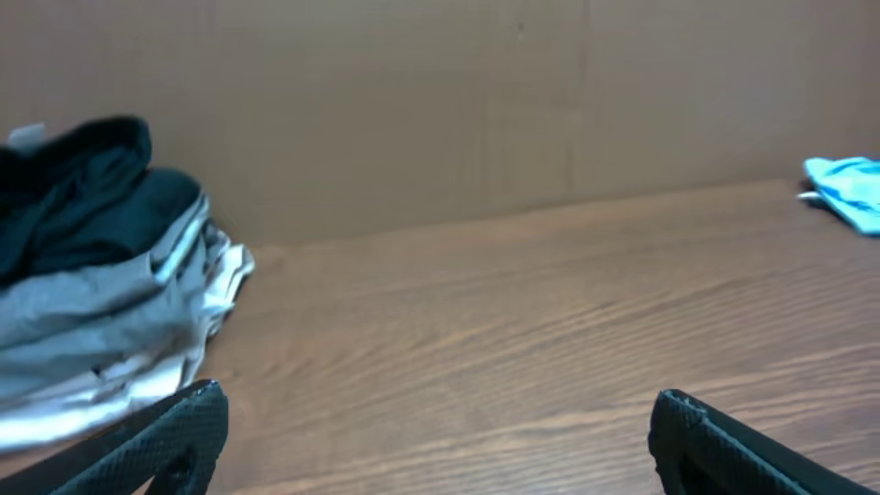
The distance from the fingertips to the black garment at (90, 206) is forty-two centimetres.
